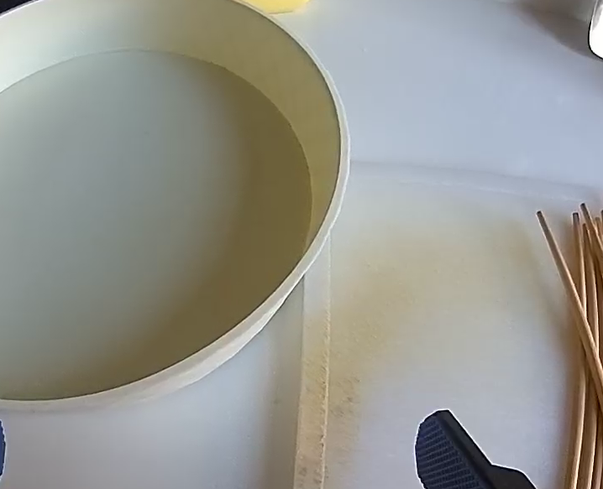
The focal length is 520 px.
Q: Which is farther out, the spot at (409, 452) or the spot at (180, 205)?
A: The spot at (180, 205)
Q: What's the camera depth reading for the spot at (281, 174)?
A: 302 mm
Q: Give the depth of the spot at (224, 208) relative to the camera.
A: 286 mm
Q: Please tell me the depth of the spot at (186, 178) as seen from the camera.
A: 294 mm
